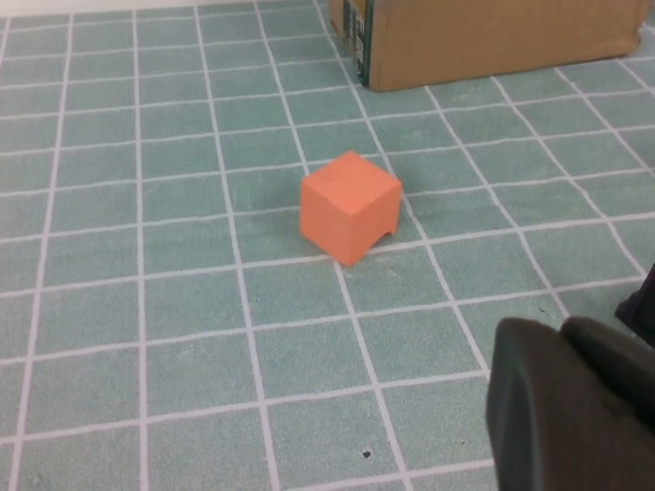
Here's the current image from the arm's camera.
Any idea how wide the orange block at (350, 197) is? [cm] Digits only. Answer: 5.0
